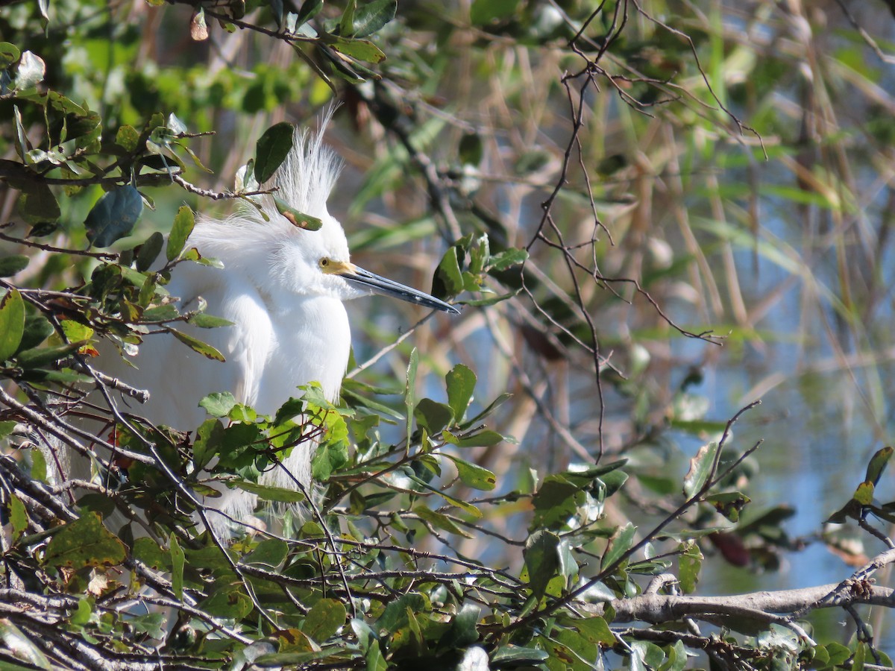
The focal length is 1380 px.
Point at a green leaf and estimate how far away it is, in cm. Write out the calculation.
Pixel: (411, 388)
Edge pixels: (408, 438), (415, 347)
Apparent size = √((415 - 408)² + (438 - 347)²) = 91 px
Actual size ≈ 5.0 cm
Distance from the camera = focal length · actual size / apparent size = 1380 · 5.0 / 91 = 75.8 cm
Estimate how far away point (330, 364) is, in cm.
104.0
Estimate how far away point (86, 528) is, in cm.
68.1
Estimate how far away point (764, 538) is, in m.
1.05
